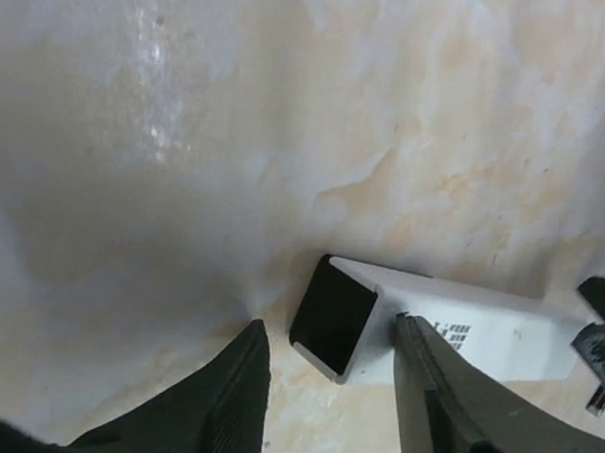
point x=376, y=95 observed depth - 15 cm
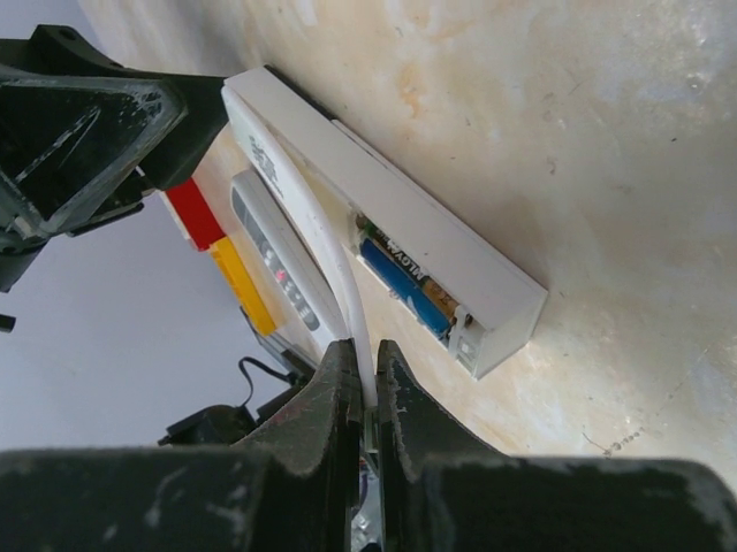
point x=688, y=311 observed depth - 10 cm
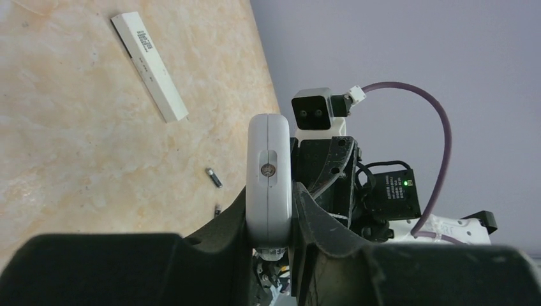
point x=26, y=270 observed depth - 3 cm
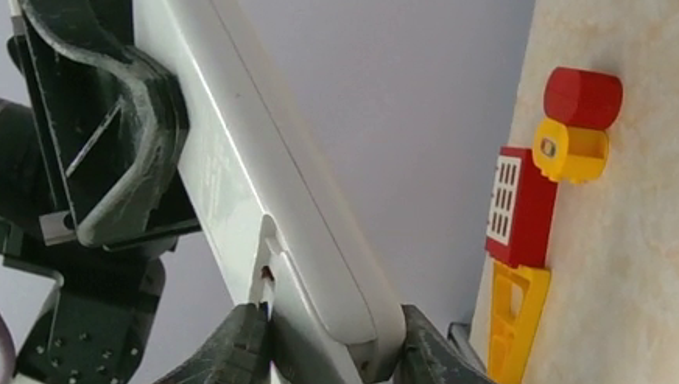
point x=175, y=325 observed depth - 75 cm
